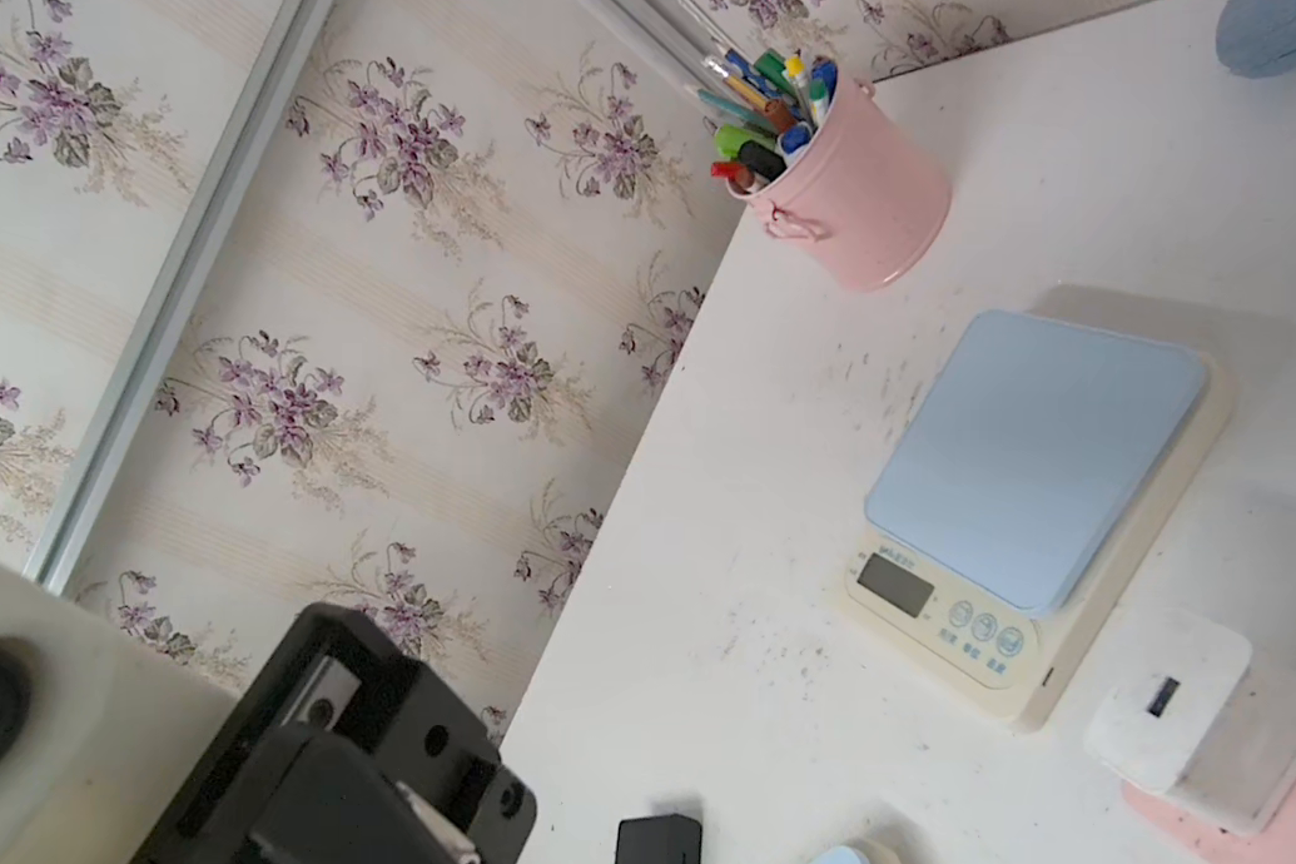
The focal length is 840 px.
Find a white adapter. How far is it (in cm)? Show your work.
Position in the image: (1207, 725)
Opposite edges: (1162, 797), (1242, 635)
Span in pixels = √((1242 − 1162)² + (797 − 635)²) = 181 px
Actual span ≈ 5.2 cm
Distance = focal length × actual span ÷ span in pixels = 840 × 5.2 ÷ 181 = 24.1 cm
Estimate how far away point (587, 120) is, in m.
0.759
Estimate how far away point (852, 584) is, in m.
0.477
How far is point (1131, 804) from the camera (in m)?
0.327
